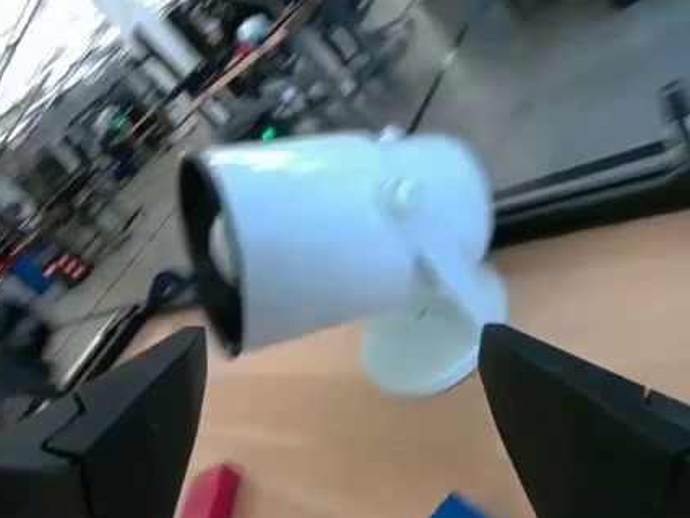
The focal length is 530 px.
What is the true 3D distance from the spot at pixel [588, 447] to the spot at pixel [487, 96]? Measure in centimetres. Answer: 283.9 cm
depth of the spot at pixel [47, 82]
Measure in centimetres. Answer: 429.0 cm
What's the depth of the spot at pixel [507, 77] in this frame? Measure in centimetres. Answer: 271.8 cm
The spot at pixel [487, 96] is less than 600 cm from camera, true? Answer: yes
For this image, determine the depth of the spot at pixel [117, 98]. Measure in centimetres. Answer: 449.9 cm
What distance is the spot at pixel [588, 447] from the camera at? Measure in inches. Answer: 3.0 in
